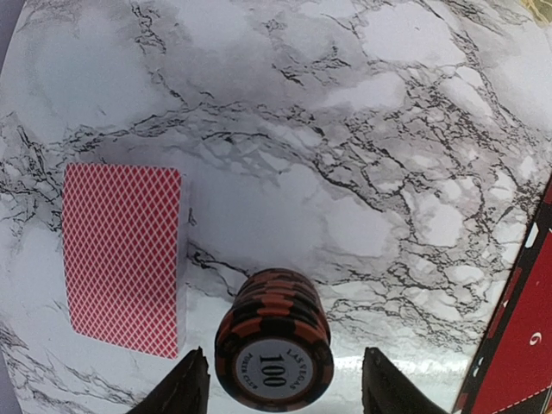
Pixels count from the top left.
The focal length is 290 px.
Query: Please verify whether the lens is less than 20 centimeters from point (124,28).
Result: yes
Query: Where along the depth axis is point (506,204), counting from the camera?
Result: It's about 12.6 centimeters away.
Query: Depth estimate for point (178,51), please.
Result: I'd estimate 12.3 centimeters.
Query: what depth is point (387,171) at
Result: Point (387,171) sits about 12.7 centimeters away.
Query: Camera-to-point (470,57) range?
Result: Its depth is about 12.0 centimeters.
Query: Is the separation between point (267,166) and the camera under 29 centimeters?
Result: yes
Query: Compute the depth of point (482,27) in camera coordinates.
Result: Approximately 11.7 centimeters.
